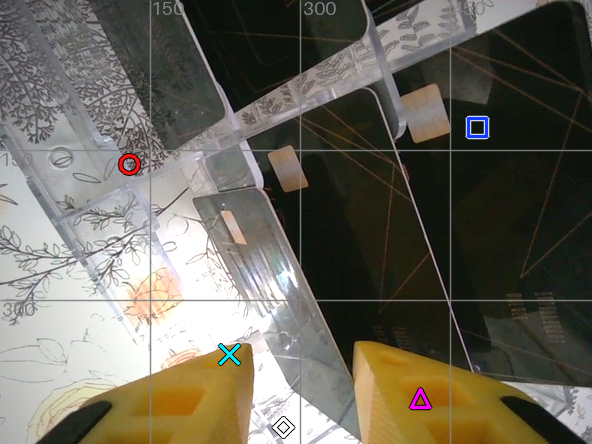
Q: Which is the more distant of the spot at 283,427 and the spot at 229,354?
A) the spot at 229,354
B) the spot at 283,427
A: B
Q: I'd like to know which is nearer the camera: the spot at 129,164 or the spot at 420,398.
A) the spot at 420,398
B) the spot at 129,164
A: A
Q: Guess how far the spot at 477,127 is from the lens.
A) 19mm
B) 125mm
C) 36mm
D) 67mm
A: D
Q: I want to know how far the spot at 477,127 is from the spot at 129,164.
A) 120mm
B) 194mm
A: A
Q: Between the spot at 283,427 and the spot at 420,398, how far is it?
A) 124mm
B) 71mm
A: A
